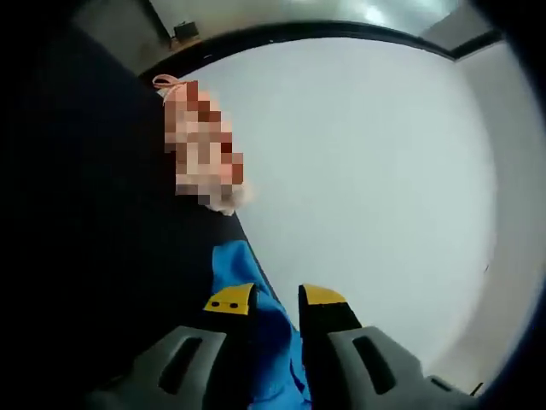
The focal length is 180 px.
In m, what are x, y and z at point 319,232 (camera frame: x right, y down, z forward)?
(0.102, 0.068, 0.419)

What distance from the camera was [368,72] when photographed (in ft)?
1.25

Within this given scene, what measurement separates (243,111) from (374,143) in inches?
13.34

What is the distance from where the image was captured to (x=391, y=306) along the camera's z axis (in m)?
0.47

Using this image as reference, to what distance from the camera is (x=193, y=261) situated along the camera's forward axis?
0.13 meters

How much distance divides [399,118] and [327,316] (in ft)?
1.89

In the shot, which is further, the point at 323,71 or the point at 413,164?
the point at 413,164

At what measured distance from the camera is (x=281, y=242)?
16.36 inches

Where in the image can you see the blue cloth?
(275,337)

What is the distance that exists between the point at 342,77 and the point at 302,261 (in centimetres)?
50.3

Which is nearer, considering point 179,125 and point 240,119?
point 179,125

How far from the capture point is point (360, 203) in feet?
1.38

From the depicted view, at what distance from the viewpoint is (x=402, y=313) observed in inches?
18.94

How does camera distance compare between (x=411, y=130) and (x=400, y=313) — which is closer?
(x=411, y=130)

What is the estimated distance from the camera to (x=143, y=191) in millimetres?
100

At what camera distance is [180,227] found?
0.447ft

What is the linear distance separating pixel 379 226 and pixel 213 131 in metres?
0.46

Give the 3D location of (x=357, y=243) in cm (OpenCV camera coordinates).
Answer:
(21.2, 10.3, 43.1)
